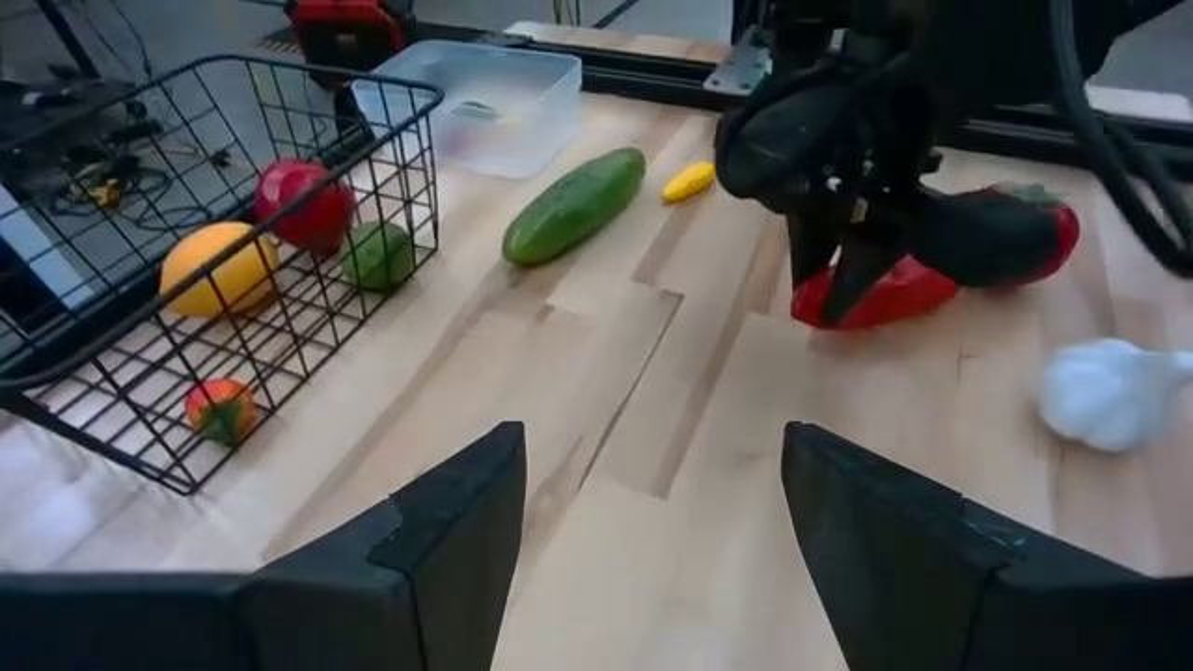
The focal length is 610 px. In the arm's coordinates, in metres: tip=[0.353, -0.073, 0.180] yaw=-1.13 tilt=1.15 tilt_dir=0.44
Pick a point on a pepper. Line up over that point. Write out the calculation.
Pepper: pixel (903, 295)
Spot straight below the gripper: below the image
Error right in the image ≈ 0.179 m
Error up in the image ≈ 0.226 m
Image right, in the arm's axes = (cos(yaw), sin(yaw)) = (cos(-1.13), sin(-1.13)) = (0.427, -0.904)
Image up, in the arm's axes = (-sin(yaw), cos(yaw)) = (0.904, 0.427)
Move = error right × image right + error up × image up = 0.179 × (0.427, -0.904) + 0.226 × (0.904, 0.427) = (0.281, -0.065) m
Target = tip + move = (0.353, -0.073) + (0.281, -0.065) = (0.634, -0.138) m
Length of the move = √(0.281² + (-0.065)²) = 0.288 m
Lined up already (within 0.02 m)? 0.288 ≥ 0.02, so no
